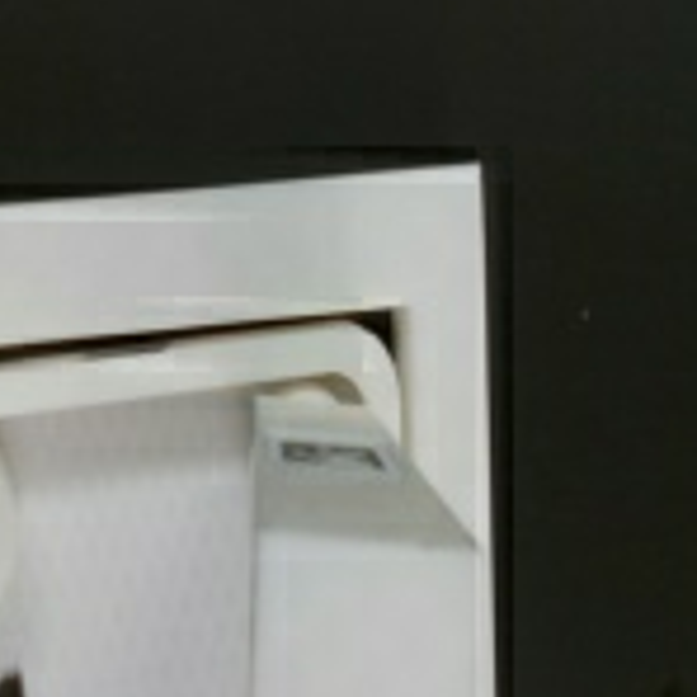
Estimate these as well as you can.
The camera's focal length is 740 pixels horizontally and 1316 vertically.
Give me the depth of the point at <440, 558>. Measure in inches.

Approximately 4 in.

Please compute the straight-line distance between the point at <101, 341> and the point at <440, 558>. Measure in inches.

Around 5 in.

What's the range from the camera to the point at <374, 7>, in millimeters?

About 222 mm.

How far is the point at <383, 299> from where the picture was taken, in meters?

Around 0.20 m.

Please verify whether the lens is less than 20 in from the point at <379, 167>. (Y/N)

Y

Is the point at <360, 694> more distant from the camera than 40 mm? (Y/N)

Y

